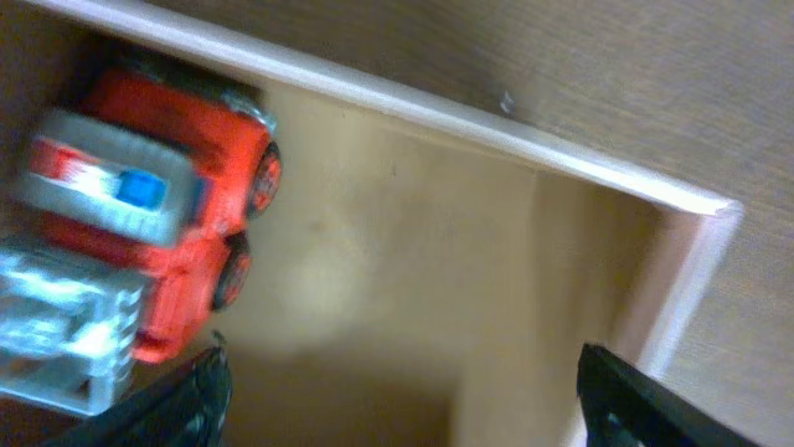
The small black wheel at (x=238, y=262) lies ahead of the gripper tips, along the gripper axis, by 8.4 cm.
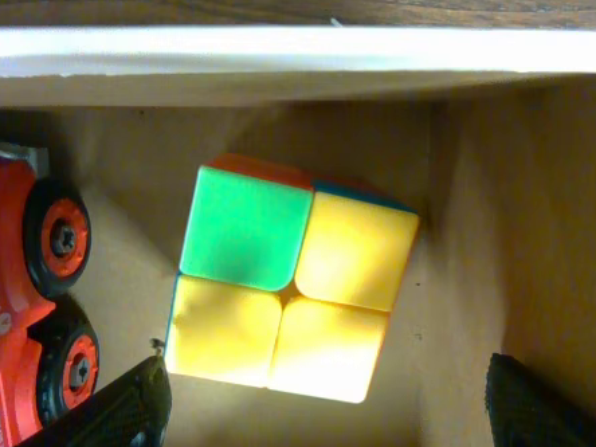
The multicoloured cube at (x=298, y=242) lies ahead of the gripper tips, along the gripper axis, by 1.4 cm.
